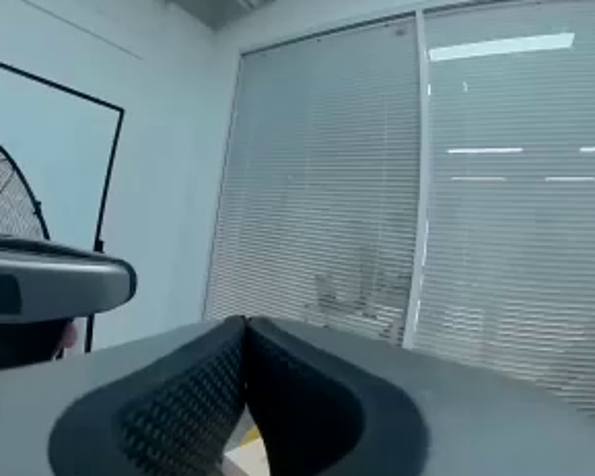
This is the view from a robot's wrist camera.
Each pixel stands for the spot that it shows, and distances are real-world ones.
From point [13, 124] to point [169, 58] it is 1.072 meters.
The camera is separated from point [503, 326] by 1.144 meters.
The camera is separated from point [108, 19] by 1.234 meters.
Looking through the camera, point [480, 184] is about 1.190 meters away.
Looking through the camera, point [507, 91] is about 1.119 meters away.
distance from point [108, 19] to point [480, 184] is roughly 2.049 meters
